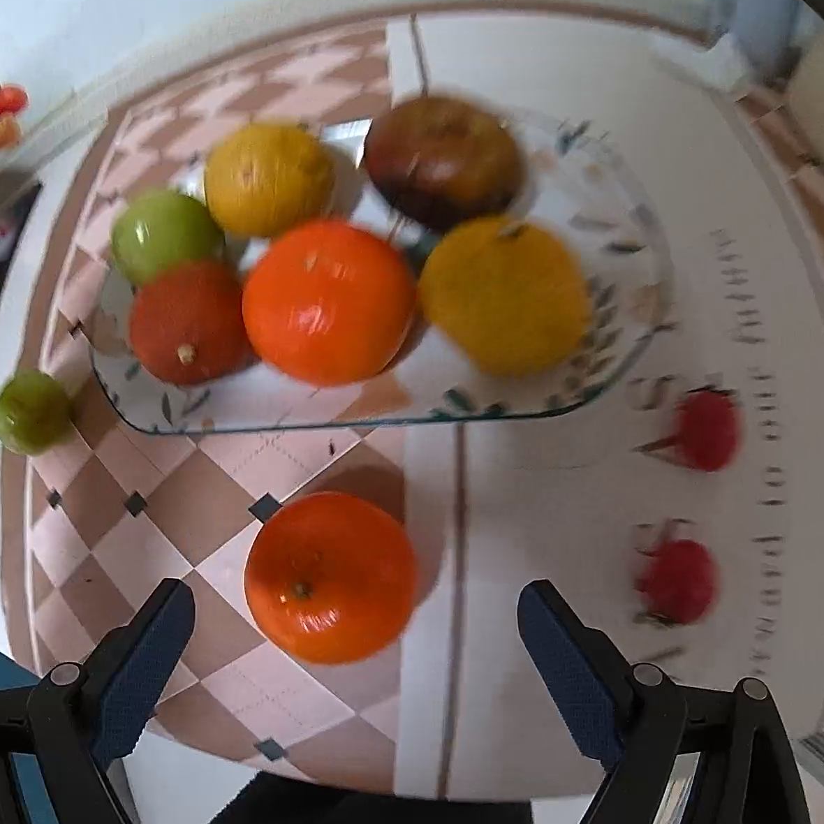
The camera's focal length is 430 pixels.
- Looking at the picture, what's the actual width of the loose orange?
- around 5.9 centimeters
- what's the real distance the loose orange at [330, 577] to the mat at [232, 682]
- around 10.5 centimeters
